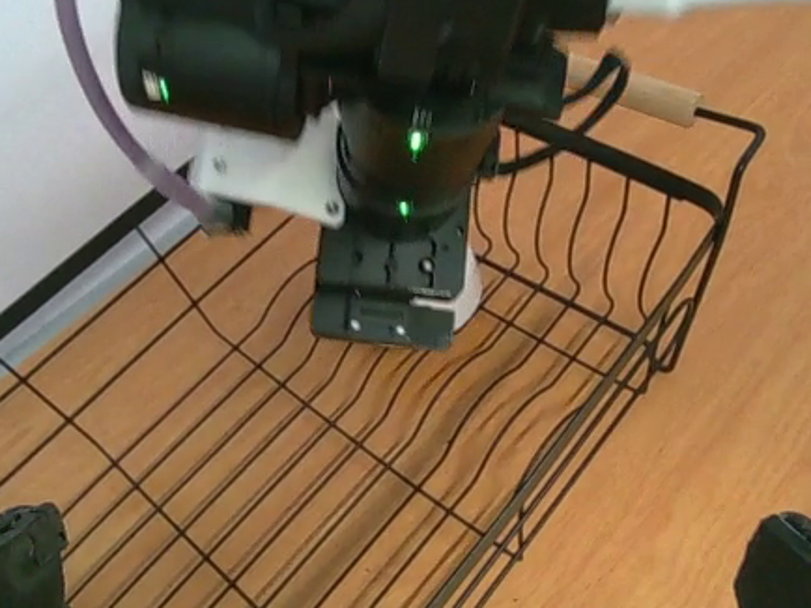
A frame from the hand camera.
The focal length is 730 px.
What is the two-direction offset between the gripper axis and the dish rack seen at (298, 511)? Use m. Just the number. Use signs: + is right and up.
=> -0.072, -0.270
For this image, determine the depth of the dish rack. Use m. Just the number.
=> 0.484
